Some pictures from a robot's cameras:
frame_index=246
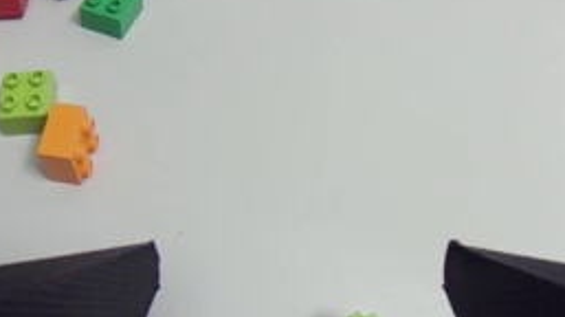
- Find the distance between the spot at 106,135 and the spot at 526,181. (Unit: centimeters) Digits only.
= 26.6
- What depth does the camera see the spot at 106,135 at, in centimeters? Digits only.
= 27.4
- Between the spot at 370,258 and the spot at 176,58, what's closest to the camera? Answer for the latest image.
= spot at 370,258
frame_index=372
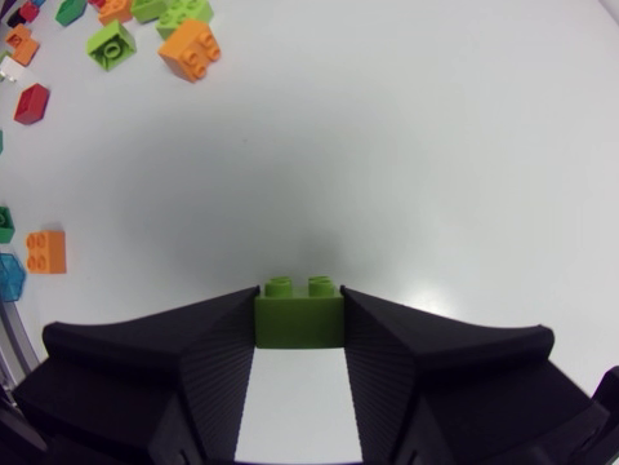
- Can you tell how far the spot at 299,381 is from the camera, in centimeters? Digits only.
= 15.3
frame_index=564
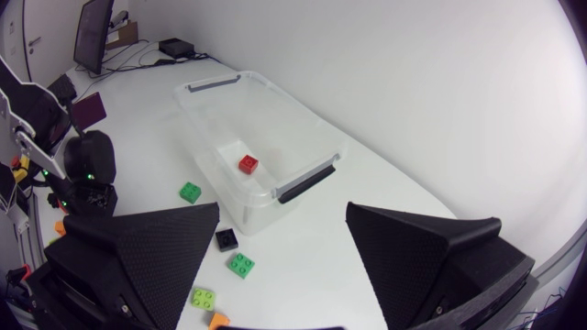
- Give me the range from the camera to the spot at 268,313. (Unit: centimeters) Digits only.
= 25.8
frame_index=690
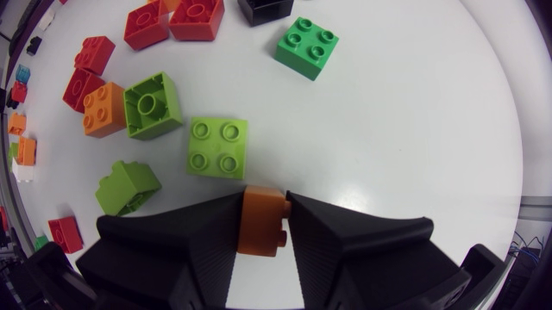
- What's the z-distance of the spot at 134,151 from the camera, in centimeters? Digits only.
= 11.4
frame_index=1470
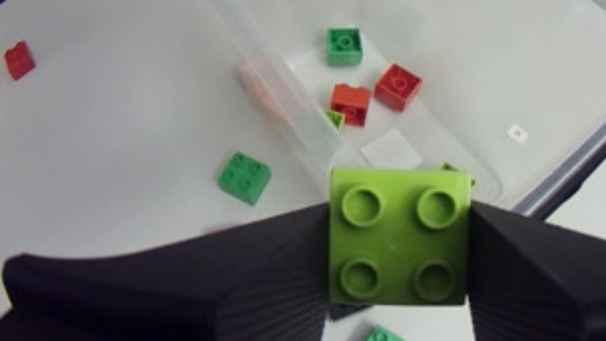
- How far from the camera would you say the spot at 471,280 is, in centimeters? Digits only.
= 9.0
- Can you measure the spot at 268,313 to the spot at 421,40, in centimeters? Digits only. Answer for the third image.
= 66.9
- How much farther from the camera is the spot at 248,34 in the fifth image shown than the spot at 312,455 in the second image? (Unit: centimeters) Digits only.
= 7.8
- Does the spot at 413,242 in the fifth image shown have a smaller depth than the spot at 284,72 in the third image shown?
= Yes.
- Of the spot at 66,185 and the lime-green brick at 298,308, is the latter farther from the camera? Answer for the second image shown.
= No.
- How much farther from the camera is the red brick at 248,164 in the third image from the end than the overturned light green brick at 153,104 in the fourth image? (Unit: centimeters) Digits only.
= 33.6
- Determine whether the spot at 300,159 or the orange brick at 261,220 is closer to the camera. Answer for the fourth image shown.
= orange brick at 261,220
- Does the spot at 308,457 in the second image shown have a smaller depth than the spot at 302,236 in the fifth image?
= No.
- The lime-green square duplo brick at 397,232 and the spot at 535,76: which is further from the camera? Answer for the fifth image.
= spot at 535,76
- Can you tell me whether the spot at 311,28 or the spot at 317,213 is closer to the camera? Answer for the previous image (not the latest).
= spot at 317,213
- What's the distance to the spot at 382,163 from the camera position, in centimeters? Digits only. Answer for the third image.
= 57.9
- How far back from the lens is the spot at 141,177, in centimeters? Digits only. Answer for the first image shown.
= 26.6
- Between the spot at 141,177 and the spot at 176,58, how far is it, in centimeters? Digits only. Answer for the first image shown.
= 8.5
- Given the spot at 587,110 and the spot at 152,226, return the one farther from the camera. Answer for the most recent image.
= spot at 152,226
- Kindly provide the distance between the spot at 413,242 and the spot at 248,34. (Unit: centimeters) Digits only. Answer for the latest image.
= 16.5
